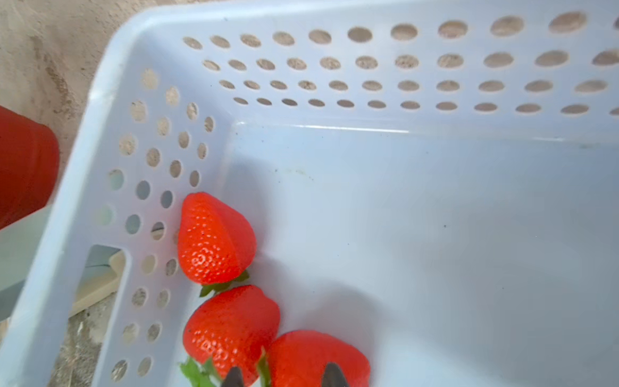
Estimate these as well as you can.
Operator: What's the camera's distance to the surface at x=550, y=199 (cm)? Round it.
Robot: 15 cm
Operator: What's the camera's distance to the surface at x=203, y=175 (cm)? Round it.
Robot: 19 cm
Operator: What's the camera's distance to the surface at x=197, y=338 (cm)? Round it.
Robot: 15 cm
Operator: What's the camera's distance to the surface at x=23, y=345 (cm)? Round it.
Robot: 12 cm
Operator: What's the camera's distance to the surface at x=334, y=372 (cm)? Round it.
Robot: 9 cm
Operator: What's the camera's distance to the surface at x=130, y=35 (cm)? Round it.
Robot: 14 cm
